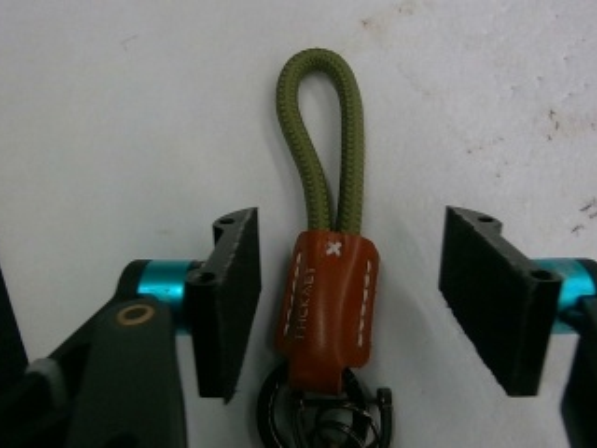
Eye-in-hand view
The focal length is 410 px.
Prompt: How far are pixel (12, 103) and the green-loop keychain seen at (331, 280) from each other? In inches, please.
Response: Estimated: 4.8 in.

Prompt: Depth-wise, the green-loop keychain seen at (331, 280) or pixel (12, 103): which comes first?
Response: The green-loop keychain seen at (331, 280) is closest.

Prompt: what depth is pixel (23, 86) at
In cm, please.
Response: It's 14.0 cm away.

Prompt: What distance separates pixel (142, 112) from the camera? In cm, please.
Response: 13.5 cm from the camera.

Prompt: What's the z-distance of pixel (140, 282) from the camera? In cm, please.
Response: About 7.4 cm.

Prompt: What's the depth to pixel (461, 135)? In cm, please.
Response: I'd say 13.1 cm.

